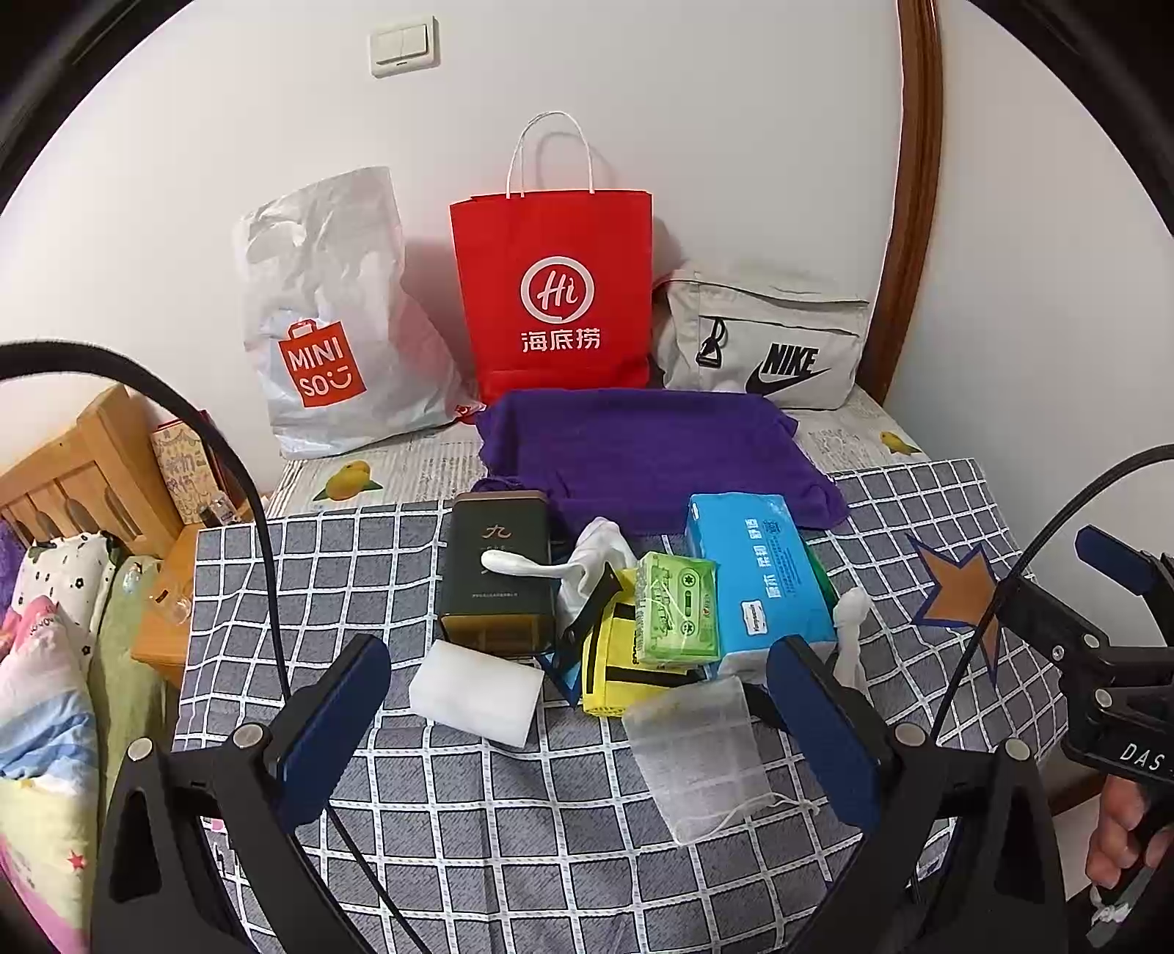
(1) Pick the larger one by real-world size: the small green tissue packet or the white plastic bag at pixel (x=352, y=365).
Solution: the white plastic bag
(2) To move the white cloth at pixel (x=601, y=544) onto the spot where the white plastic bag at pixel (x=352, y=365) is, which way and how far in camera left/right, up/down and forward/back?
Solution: left: 0.258m, then up: 0.180m, then forward: 0.080m
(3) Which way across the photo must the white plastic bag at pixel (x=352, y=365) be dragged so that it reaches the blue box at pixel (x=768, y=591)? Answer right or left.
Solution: right
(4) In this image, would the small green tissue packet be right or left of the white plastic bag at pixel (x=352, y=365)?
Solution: right
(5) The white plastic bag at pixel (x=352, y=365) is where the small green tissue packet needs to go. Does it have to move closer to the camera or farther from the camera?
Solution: farther
